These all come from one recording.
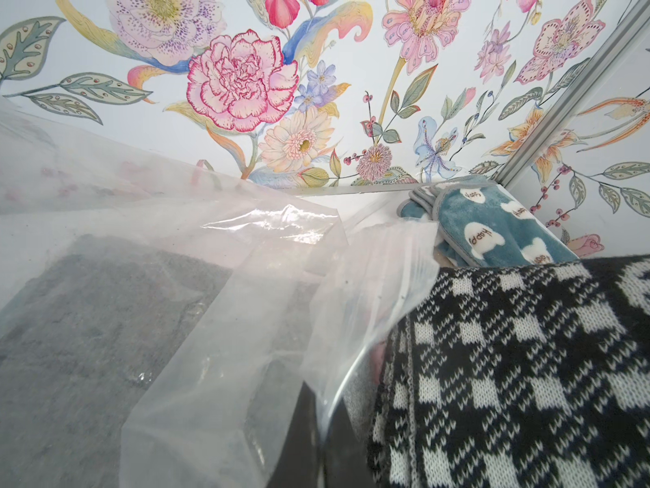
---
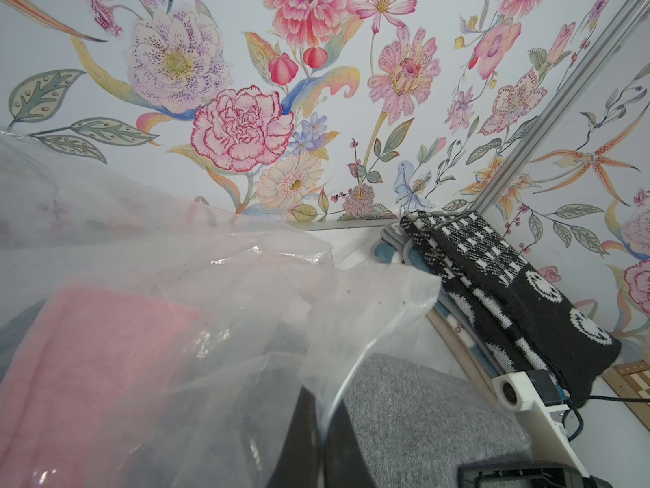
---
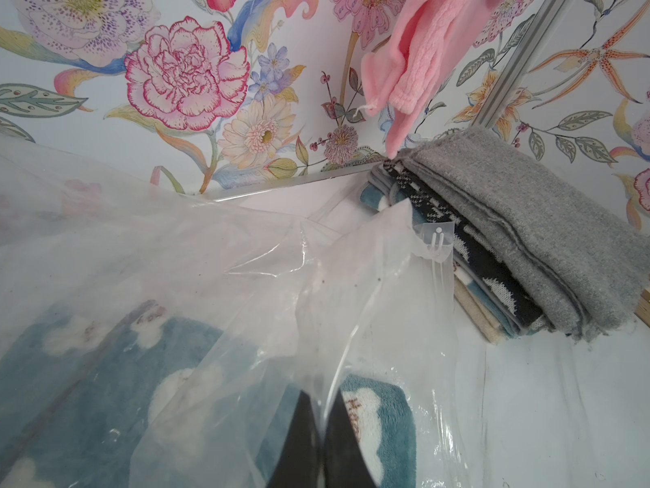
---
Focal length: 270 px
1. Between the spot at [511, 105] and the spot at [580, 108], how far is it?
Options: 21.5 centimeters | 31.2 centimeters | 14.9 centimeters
14.9 centimeters
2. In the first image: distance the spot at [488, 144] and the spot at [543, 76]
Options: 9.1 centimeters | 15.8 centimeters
15.8 centimeters
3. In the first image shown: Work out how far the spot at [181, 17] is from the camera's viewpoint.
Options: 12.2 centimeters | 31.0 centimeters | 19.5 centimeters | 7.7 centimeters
31.0 centimeters
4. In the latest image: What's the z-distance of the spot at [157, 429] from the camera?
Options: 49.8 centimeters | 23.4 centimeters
23.4 centimeters
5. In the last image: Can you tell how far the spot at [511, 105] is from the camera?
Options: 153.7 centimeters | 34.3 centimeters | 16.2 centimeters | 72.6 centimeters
72.6 centimeters
